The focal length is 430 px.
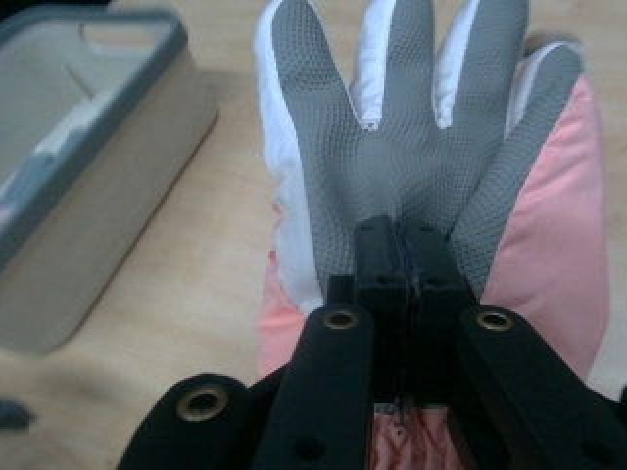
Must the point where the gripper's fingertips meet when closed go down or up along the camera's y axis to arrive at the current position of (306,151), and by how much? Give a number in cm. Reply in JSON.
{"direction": "up", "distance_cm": 3.2}

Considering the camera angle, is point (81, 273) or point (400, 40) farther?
point (81, 273)

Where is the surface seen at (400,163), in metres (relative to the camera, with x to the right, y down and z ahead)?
(0.029, -0.024, 0.138)

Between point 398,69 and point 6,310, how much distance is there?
0.818ft

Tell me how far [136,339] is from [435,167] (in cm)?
23.1

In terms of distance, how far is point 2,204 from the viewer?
345 millimetres

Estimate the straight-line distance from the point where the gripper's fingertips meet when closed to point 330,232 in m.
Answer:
0.018

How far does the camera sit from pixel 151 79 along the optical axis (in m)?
0.305

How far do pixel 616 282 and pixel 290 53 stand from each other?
21.2cm

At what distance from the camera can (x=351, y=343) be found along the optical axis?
0.065m

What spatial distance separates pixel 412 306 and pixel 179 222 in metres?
0.282

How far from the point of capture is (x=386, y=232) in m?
0.100

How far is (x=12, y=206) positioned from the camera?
13.30 inches

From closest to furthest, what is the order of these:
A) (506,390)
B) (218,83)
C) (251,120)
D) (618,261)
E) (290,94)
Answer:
1. (506,390)
2. (290,94)
3. (618,261)
4. (251,120)
5. (218,83)

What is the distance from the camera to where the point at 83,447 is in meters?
0.254

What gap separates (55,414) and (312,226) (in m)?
0.241

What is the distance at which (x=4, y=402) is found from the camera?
199mm

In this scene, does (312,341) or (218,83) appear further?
(218,83)

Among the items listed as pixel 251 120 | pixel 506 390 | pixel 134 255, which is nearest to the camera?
pixel 506 390

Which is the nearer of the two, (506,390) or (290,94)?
(506,390)

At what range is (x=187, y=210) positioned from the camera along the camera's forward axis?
338 millimetres

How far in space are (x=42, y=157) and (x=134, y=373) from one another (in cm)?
21.9

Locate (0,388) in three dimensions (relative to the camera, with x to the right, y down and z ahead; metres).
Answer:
(-0.200, 0.099, 0.291)

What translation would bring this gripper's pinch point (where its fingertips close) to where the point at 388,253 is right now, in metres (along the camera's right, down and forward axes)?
(-0.002, -0.002, -0.022)

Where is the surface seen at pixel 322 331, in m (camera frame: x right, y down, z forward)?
(0.002, 0.016, 0.069)

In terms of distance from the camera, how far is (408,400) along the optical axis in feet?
0.275

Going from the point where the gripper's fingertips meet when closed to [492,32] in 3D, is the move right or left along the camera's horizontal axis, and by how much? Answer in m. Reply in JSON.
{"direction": "right", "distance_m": 0.047}
